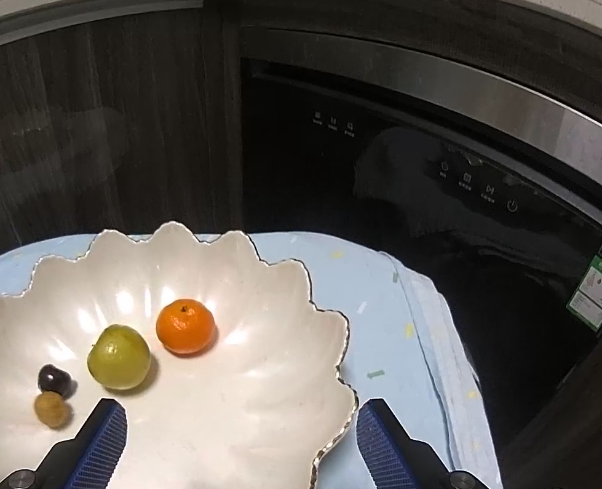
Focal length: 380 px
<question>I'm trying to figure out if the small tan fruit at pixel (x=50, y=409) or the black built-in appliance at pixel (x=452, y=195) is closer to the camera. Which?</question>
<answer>small tan fruit</answer>
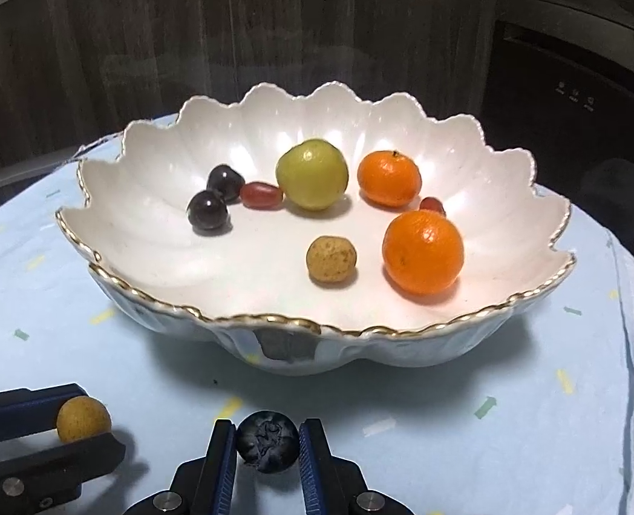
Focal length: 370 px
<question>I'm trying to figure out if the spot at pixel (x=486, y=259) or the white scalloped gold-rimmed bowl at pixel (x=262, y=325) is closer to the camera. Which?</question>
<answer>white scalloped gold-rimmed bowl at pixel (x=262, y=325)</answer>
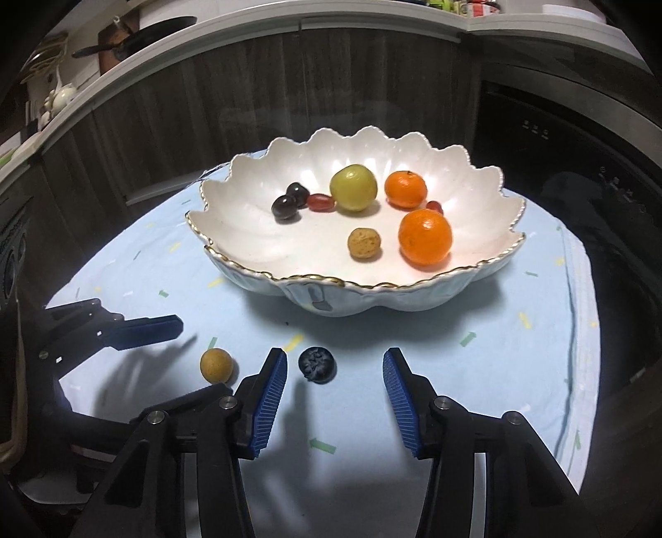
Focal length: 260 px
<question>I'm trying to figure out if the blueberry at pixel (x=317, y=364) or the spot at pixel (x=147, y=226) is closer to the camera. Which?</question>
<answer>blueberry at pixel (x=317, y=364)</answer>
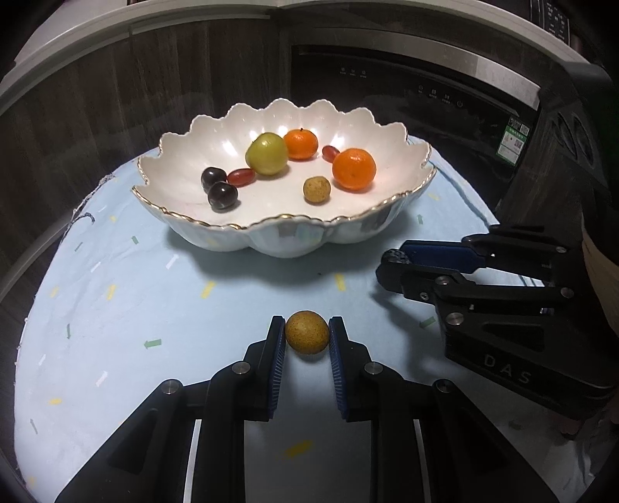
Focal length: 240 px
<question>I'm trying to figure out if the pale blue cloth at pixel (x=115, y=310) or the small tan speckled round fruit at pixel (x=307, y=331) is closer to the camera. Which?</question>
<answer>small tan speckled round fruit</answer>
